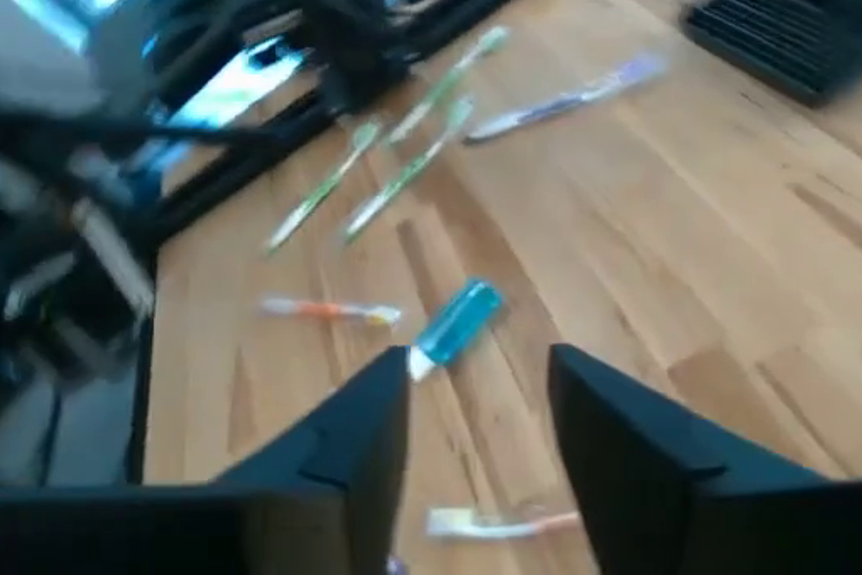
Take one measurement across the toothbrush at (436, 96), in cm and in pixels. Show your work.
Physical span: about 18.2 cm
Edge pixels: (390, 142), (505, 28)
Span in the image = sqrt((505 - 390)^2 + (142 - 28)^2) = 162 px
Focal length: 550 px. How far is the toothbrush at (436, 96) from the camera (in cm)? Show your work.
Depth = focal length * physical span / span in the image = 550 * 18.2 / 162 = 61.8 cm
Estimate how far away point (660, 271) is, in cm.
37.6
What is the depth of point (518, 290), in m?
0.425
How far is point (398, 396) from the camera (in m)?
0.086
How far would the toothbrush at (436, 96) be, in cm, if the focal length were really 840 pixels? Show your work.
Depth = focal length * physical span / span in the image = 840 * 18.2 / 162 = 94.4 cm
